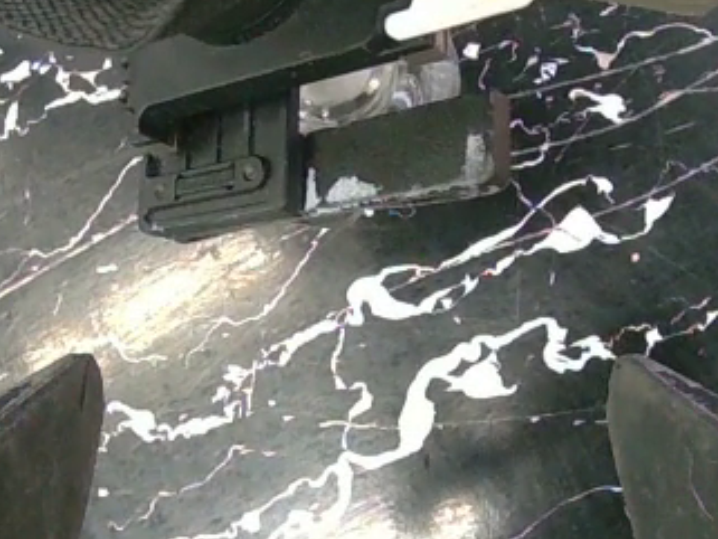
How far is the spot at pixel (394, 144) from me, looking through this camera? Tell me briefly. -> Approximately 19.7 cm.
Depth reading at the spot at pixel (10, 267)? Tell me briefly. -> About 35.9 cm.
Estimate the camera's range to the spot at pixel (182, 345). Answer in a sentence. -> The camera is 33.6 cm from the spot at pixel (182, 345).
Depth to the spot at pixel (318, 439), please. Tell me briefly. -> Roughly 31.8 cm from the viewpoint.
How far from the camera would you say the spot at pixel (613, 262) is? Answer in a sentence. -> It's about 30.7 cm away.
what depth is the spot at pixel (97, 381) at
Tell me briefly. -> Approximately 15.0 cm.
